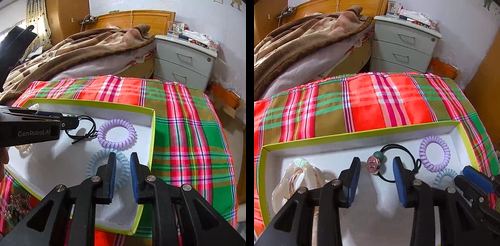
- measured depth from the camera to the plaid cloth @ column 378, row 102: 170 millimeters
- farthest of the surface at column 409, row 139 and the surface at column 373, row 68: the surface at column 373, row 68
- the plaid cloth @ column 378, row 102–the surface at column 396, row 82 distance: 68 millimeters
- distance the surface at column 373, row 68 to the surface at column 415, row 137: 760 millimeters
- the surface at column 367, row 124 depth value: 152 millimeters
